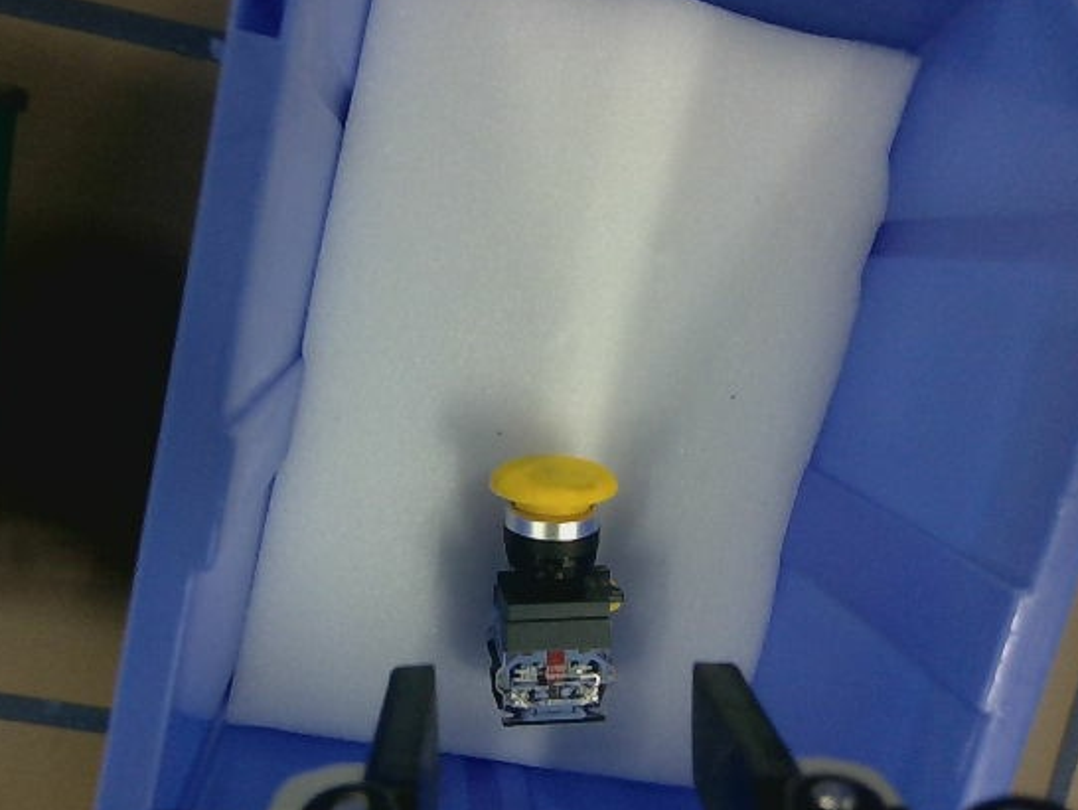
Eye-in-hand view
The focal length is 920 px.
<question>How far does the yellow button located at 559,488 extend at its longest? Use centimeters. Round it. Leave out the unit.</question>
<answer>4</answer>
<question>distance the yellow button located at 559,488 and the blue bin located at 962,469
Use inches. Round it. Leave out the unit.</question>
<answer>4</answer>
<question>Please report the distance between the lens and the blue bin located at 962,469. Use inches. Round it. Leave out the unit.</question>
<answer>9</answer>
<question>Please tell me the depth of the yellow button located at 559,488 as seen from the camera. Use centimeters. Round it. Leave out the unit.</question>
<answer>27</answer>
